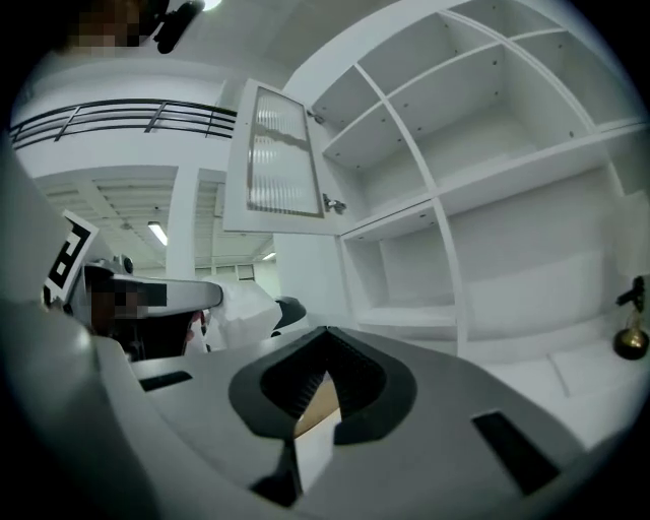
* **pixel (455, 210) distance to camera:** 36.3 cm
* **more distant: pixel (259, 307) or pixel (416, 324):** pixel (416, 324)
* **camera depth of pixel (235, 217):** 27.2 cm
* **larger camera distance pixel (233, 221) or pixel (360, 279):** pixel (360, 279)
* **sensor-to-pixel (435, 312) distance:** 30.0 cm
